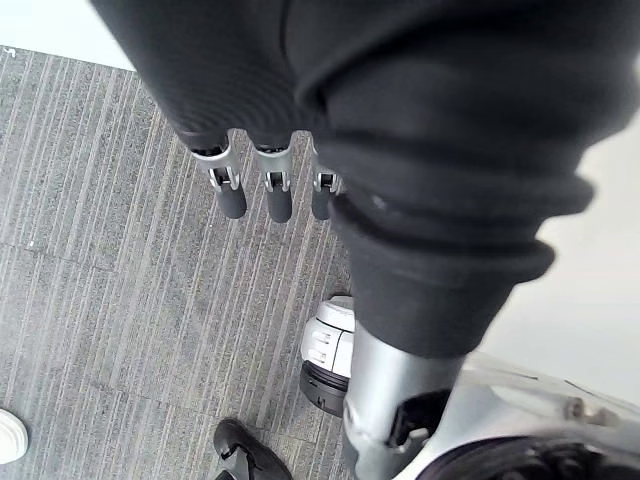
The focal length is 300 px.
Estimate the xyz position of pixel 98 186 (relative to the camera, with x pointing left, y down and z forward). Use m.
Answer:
(0.467, -0.127, 0.613)

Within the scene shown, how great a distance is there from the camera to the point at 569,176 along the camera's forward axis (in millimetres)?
88

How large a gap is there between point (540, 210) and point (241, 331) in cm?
60.3

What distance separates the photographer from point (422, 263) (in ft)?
0.28

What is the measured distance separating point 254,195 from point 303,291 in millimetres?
219

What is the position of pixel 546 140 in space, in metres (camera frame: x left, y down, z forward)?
(-0.047, -0.023, 0.065)

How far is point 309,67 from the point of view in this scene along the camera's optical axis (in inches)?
2.57

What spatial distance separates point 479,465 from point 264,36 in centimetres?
18.9

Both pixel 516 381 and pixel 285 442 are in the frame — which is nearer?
pixel 516 381

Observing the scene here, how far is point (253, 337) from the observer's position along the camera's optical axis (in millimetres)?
614

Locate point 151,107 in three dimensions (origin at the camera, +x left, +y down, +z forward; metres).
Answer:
(0.360, -0.287, 0.614)

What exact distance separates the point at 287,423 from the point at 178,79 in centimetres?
67.6

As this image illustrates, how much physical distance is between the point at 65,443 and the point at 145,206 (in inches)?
20.32

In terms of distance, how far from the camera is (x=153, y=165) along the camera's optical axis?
2.012 ft

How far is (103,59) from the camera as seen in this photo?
1.954 ft

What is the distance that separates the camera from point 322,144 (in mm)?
81

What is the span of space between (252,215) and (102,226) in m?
0.30

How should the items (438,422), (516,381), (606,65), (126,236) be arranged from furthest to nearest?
(126,236), (516,381), (438,422), (606,65)

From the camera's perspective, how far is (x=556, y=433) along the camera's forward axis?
152mm

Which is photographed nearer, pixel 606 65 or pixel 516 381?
pixel 606 65

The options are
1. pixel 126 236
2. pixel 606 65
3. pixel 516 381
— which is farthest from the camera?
pixel 126 236

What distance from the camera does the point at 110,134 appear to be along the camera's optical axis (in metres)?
0.61
